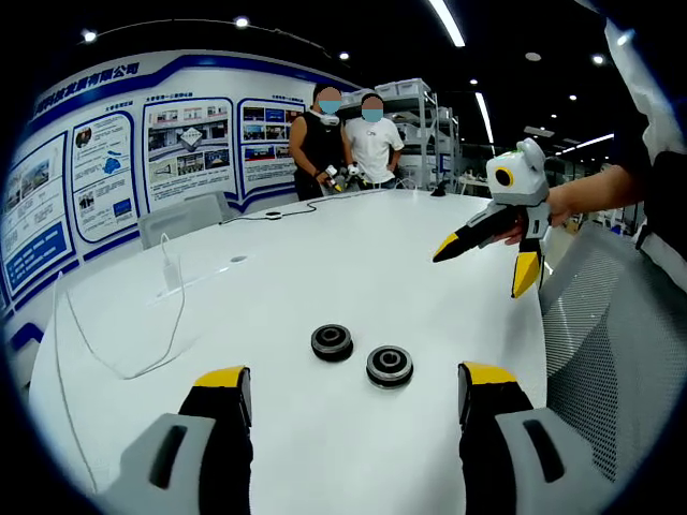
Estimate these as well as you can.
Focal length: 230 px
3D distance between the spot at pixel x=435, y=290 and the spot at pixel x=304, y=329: 20.4 centimeters
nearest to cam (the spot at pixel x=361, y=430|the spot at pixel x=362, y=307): The spot at pixel x=361, y=430
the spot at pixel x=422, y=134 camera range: 198.4 centimeters
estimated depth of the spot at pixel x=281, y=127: 222.5 centimeters
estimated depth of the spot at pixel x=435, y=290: 33.5 centimeters
